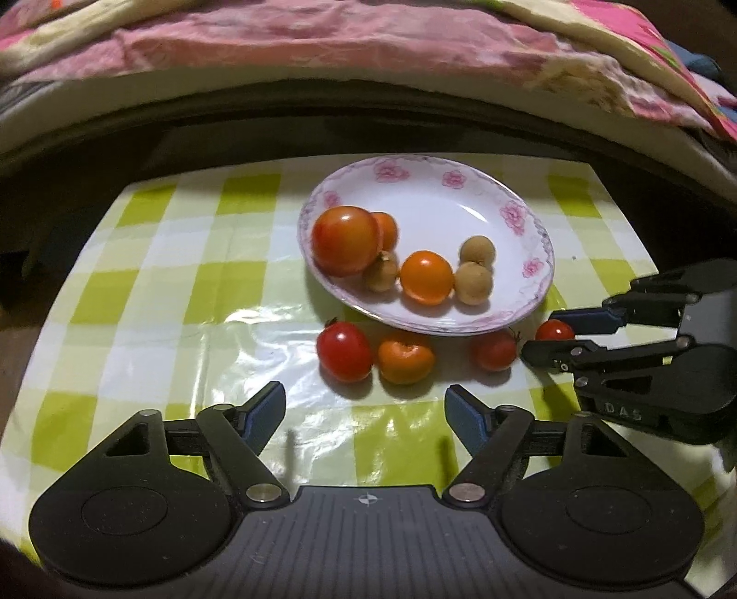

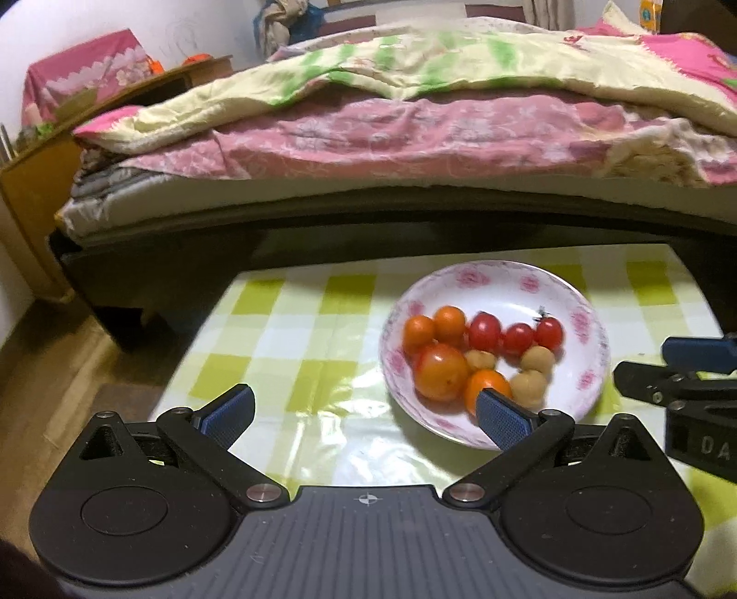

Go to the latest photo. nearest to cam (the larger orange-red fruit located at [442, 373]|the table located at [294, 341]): The larger orange-red fruit.
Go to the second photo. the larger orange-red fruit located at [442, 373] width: 1.6 inches.
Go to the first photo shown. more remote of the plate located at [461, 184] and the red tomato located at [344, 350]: The plate.
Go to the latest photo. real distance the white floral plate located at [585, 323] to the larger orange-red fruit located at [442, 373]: 5.4 inches.
